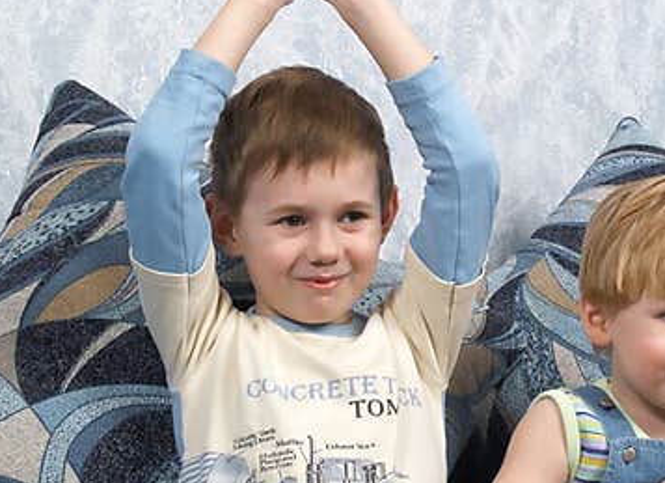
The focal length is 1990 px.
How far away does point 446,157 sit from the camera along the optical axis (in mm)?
1695

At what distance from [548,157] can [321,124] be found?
1.94 ft

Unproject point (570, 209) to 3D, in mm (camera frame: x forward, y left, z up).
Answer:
(1995, -239, 32)

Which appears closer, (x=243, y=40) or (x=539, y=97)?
(x=243, y=40)

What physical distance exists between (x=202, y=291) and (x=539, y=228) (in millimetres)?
481

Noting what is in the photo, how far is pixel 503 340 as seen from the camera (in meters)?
1.86

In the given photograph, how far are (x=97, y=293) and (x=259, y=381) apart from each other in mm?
172

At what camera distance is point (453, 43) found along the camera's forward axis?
7.12ft

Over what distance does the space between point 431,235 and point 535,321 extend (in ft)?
0.70

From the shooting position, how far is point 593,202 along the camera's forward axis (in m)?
2.00

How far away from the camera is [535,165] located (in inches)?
87.0

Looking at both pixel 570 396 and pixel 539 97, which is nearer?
pixel 570 396

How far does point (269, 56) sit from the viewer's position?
6.74 ft

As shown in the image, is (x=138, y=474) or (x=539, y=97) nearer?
(x=138, y=474)

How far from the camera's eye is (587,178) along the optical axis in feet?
6.76

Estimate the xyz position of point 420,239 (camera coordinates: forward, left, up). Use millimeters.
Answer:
(1713, -75, 2)

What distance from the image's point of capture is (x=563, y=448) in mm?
1695

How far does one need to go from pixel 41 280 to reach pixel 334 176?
0.27m

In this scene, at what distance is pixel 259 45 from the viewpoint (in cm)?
205

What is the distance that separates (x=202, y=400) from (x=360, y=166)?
0.24m

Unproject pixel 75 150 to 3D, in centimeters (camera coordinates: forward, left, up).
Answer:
(181, 23, 8)
